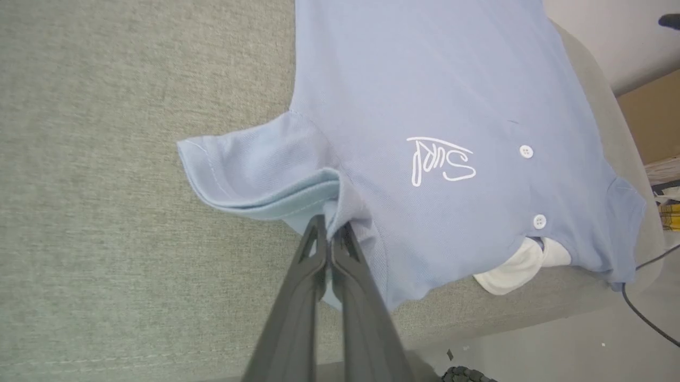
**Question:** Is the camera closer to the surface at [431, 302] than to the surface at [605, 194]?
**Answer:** yes

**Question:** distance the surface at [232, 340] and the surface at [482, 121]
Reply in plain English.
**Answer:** The surface at [482, 121] lies at a distance from the surface at [232, 340] of about 25.2 cm.

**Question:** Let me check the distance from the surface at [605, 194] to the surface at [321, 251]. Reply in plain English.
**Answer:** The real-world distance between the surface at [605, 194] and the surface at [321, 251] is approximately 39.6 cm.

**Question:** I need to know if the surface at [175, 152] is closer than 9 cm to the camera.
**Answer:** no

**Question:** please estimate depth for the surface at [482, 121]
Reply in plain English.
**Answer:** The z-distance from the camera to the surface at [482, 121] is 22.5 cm.

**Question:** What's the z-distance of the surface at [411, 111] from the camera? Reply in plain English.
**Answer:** In camera coordinates, the surface at [411, 111] has a depth of 19.9 cm.

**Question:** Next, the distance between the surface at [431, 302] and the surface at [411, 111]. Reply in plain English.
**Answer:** The actual distance between the surface at [431, 302] and the surface at [411, 111] is close to 15.0 cm.

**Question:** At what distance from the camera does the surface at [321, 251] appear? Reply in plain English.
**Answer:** The surface at [321, 251] sits 8.5 cm from the camera.

